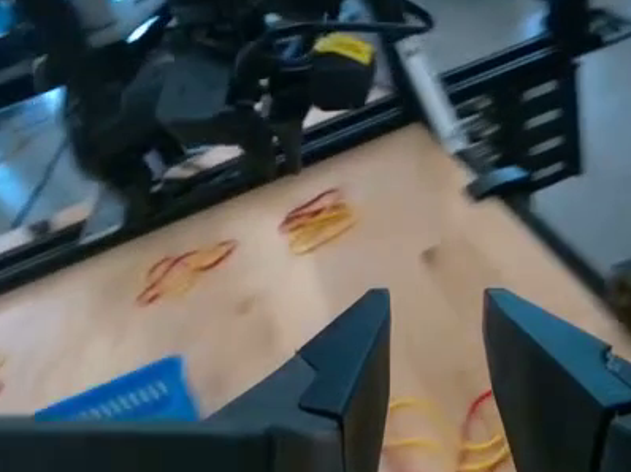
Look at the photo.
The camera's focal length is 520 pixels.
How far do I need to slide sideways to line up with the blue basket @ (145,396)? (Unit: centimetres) left: 18.7 cm
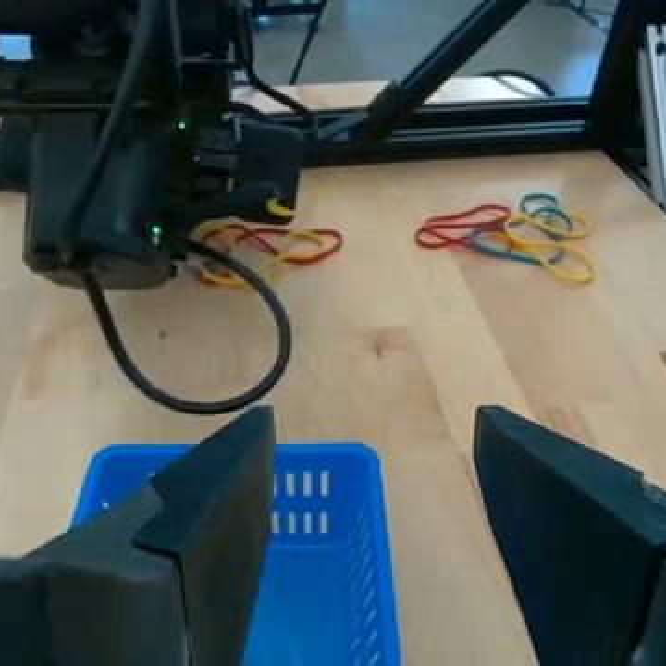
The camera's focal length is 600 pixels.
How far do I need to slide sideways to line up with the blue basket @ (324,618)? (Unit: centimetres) left: 1.0 cm
